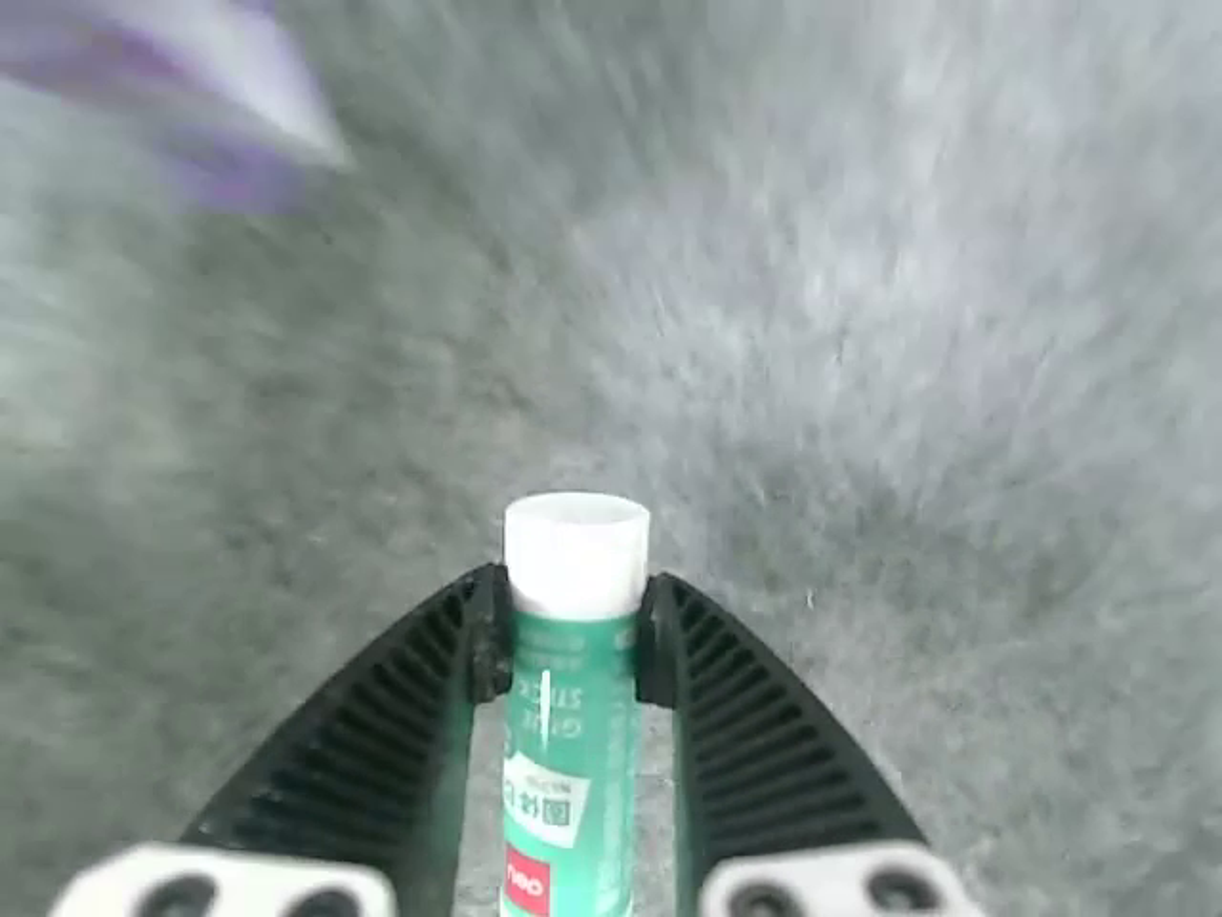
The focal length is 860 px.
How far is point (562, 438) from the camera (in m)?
0.19
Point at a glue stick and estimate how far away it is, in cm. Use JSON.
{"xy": [573, 553], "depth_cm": 11.9}
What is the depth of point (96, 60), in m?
0.18
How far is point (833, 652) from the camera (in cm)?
19.1
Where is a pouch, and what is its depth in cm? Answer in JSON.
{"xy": [210, 94], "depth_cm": 18.0}
